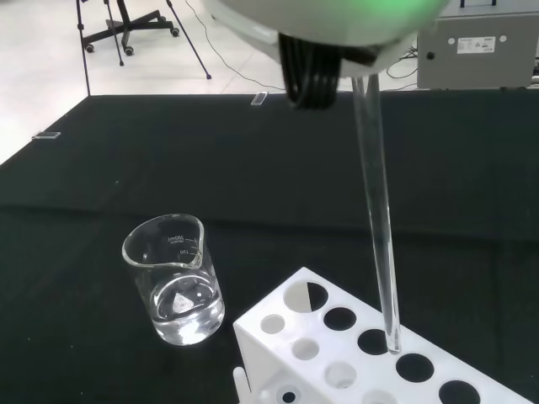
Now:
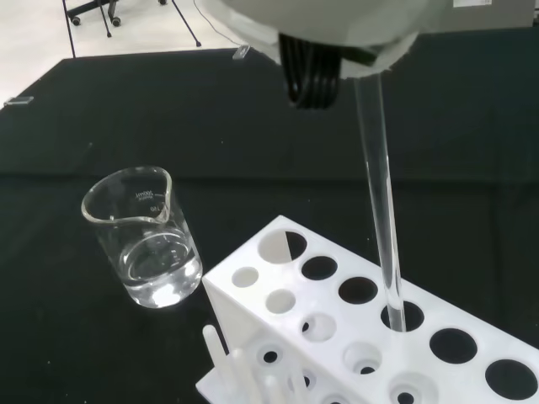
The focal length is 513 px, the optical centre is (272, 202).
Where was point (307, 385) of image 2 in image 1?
out of view
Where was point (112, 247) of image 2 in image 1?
[145, 287]
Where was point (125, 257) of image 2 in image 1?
[155, 297]
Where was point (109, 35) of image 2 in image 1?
[121, 64]
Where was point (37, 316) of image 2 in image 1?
[69, 347]
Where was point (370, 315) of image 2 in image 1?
[387, 365]
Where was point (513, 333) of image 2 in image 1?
[511, 384]
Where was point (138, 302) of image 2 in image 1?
[165, 339]
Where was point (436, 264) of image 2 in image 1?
[442, 315]
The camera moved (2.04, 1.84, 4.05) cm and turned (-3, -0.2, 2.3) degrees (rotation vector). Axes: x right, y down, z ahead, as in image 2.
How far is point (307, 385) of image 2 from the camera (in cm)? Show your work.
Same point in image 1: out of view, so can't triangulate
Depth ~ 34.2 cm
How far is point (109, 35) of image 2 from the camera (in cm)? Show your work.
Same point in image 1: (121, 64)
Lens distortion: small
Corrected for the turn = (121, 64) rotated by (3, 0.2, -2.3) degrees = (115, 41)
Parallax in x = 115 - 109 = 6 px, too small to triangulate
Depth ~ 324.1 cm
